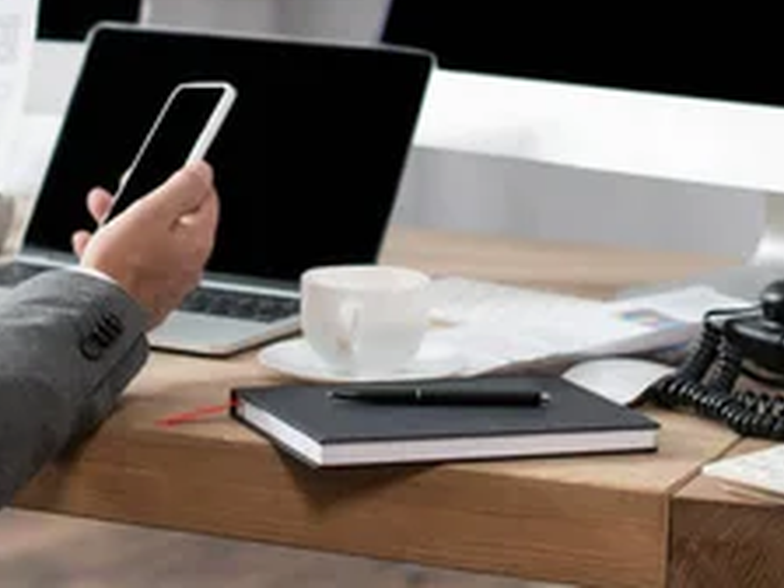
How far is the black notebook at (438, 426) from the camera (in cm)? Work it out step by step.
Edges: (243, 426), (647, 415)
Real size ≈ 28.9 cm
Size in the image = √((647 − 243)² + (426 − 415)²) = 404 px
Focal length ≈ 4720 px
Depth = focal length × real size / size in the image = 4720 × 28.9 / 404 = 337.6 cm
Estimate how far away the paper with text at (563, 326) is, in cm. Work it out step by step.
Edges: (444, 295), (745, 300)
Real size ≈ 23.4 cm
Size in the image = √((745 − 444)² + (300 − 295)²) = 301 px
Depth = focal length × real size / size in the image = 4720 × 23.4 / 301 = 366.9 cm
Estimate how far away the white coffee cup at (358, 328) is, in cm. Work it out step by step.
Edges: (301, 322), (428, 322)
Real size ≈ 9.5 cm
Size in the image = 428 − 301 = 127 px
Depth = focal length × real size / size in the image = 4720 × 9.5 / 127 = 353.1 cm
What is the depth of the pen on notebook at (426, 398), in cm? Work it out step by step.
Edges: (332, 394), (547, 398)
Real size ≈ 15.6 cm
Size in the image = √((547 − 332)² + (398 − 394)²) = 215 px
Depth = focal length × real size / size in the image = 4720 × 15.6 / 215 = 342.5 cm
